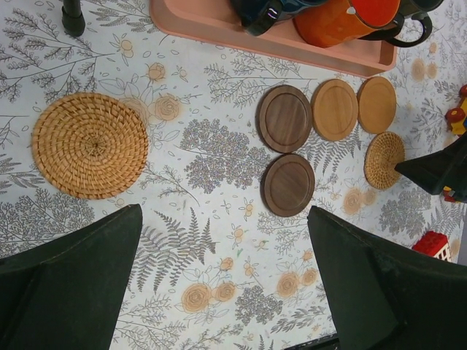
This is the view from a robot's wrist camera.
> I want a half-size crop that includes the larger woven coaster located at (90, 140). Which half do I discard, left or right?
right
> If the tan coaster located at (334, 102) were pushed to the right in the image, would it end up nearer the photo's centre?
no
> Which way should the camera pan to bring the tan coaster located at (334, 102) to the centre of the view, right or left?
right
